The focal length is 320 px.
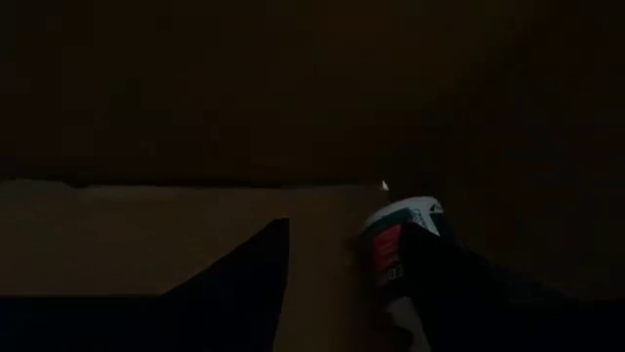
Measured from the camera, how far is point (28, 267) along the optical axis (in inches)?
5.86

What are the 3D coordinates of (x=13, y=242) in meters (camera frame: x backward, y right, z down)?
(-0.153, -0.146, 0.031)

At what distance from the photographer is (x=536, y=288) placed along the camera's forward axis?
0.204ft

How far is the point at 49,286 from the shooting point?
147mm

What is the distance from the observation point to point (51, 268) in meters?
0.151

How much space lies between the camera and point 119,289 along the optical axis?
151 mm

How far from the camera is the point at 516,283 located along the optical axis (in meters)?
0.064

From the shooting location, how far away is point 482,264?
72 millimetres

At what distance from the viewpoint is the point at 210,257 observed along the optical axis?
0.165m

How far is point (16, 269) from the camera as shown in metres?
0.147
